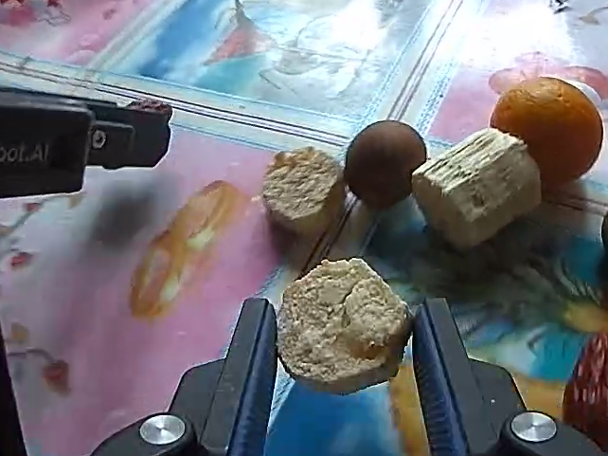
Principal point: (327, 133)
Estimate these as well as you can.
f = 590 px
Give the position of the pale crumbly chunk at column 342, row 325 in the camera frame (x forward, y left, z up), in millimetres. [117, -2, -31]
